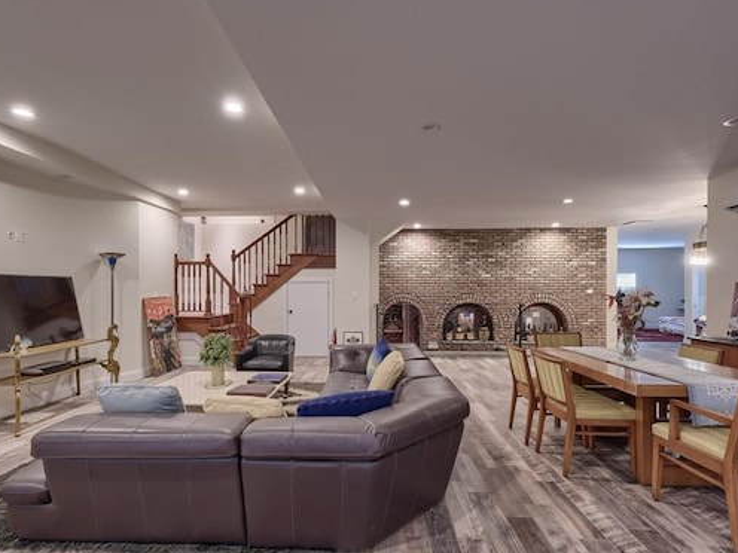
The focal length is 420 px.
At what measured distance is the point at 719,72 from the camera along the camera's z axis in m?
2.41

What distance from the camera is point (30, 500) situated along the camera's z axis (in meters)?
2.17

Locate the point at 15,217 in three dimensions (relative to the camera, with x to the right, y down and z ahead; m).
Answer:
(-3.91, -0.65, 4.61)

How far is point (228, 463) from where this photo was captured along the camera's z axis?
2081mm

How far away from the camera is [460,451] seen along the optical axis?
11.8ft

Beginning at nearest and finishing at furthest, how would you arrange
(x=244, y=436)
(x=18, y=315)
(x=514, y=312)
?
(x=244, y=436), (x=18, y=315), (x=514, y=312)

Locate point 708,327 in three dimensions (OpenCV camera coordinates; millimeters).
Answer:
(4001, 610, 5039)

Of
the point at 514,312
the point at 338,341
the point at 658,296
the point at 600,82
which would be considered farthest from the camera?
the point at 658,296

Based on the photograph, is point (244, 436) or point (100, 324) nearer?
point (244, 436)

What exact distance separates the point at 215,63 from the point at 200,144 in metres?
1.73

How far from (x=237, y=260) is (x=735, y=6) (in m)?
8.47

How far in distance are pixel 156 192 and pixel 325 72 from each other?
5.22m

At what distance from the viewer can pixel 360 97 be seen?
2658 mm

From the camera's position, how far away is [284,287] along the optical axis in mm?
8474

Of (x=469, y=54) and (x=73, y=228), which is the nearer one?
(x=469, y=54)

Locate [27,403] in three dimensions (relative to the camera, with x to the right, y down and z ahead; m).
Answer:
(-3.91, 1.46, 4.72)

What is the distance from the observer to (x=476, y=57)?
2.24 meters

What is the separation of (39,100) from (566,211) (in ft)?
22.6

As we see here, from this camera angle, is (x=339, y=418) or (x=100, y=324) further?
(x=100, y=324)

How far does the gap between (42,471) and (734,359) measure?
18.2 feet

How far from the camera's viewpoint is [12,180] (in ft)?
15.0

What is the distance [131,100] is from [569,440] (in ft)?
13.9

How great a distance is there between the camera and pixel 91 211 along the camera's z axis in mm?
5608
